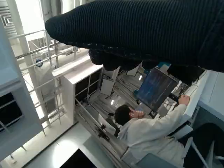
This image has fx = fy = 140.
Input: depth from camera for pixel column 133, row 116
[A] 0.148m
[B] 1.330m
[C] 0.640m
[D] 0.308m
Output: [B]
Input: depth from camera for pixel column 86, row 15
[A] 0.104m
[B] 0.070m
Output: [B]
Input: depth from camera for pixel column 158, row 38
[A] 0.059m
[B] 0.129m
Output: [A]
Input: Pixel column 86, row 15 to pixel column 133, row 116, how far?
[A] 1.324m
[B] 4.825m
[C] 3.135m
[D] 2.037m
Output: [A]
